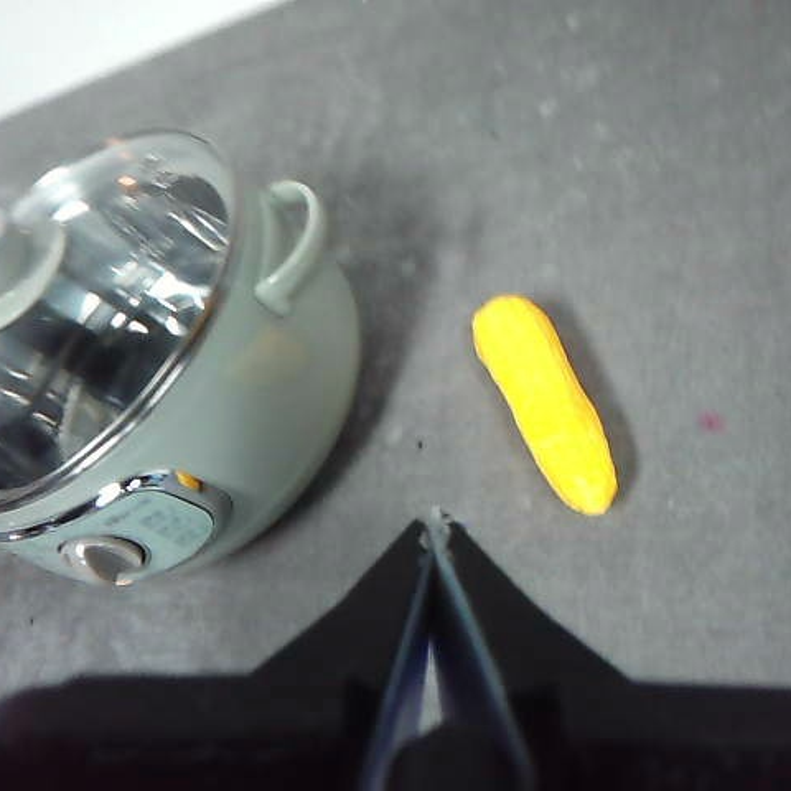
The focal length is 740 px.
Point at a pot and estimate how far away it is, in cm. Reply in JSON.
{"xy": [289, 371], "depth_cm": 39.2}
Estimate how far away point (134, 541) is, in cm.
37.6
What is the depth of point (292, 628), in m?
0.414
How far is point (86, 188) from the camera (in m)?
0.448
